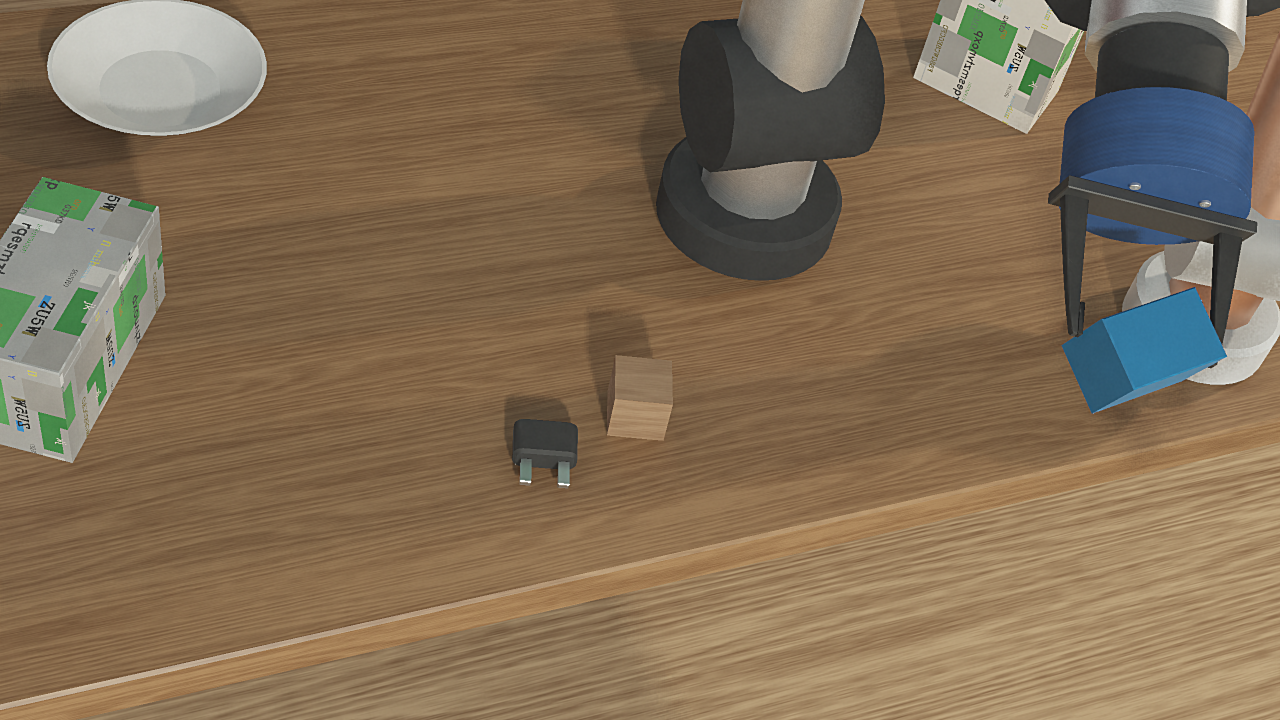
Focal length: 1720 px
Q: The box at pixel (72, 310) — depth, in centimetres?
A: 92.7
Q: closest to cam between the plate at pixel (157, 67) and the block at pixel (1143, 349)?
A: block
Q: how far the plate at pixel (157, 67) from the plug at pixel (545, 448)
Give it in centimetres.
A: 41.5
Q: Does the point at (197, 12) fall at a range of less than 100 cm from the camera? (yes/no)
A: no
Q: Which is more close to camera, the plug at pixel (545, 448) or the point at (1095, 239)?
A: plug at pixel (545, 448)
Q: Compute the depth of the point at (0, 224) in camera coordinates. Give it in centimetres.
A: 106.3
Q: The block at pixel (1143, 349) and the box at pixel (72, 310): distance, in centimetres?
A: 55.7
